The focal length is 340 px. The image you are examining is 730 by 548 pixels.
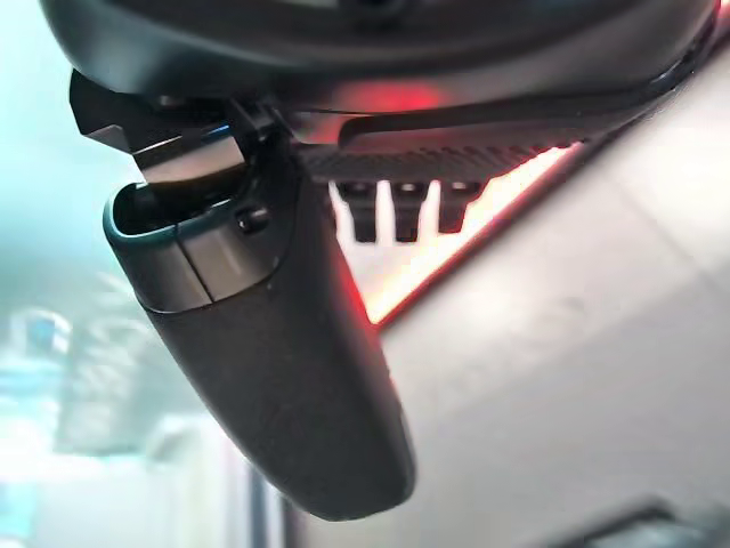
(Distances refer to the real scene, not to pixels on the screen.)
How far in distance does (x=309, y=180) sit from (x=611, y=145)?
693 mm

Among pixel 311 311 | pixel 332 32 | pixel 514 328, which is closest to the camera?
pixel 332 32

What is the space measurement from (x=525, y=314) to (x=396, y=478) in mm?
650

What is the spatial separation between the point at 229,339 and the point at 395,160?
0.047m

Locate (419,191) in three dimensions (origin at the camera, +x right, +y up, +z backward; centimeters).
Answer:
(1.6, 2.6, -9.6)

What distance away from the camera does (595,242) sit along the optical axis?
0.573 m

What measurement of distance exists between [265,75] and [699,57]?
0.208ft

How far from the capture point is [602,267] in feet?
1.838

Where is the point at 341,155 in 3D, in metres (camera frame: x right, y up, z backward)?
(-0.004, 0.026, -0.069)

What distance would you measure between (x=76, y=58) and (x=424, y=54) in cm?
4.5

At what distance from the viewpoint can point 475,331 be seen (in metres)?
0.737

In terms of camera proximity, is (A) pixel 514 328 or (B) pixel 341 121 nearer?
(B) pixel 341 121

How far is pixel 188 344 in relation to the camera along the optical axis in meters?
0.060

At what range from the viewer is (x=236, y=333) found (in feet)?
0.197

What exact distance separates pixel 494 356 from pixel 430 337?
175 millimetres

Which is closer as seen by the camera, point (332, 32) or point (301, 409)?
point (332, 32)

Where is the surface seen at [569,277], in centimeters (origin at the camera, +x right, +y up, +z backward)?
(36.0, 1.2, -59.9)

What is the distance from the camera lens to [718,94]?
0.468 meters

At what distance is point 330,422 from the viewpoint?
71 millimetres

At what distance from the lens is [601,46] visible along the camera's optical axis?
4.3 centimetres

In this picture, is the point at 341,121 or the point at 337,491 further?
the point at 337,491

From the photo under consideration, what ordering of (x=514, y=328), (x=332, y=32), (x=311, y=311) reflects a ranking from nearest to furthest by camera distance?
(x=332, y=32) < (x=311, y=311) < (x=514, y=328)

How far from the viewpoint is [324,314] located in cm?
6.4
